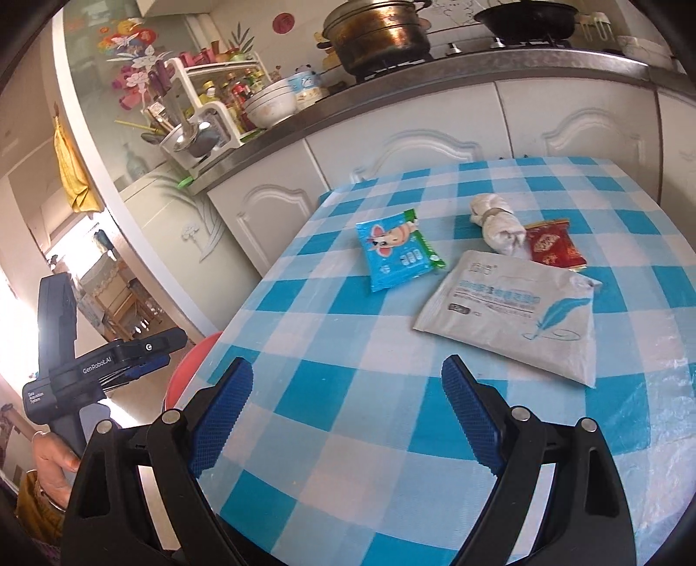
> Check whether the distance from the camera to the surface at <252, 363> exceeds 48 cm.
No
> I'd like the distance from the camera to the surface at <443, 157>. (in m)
0.458 m
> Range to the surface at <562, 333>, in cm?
13.3 cm
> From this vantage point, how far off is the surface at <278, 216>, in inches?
27.6 in
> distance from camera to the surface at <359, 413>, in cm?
17.3 cm
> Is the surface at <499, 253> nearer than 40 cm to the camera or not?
Yes
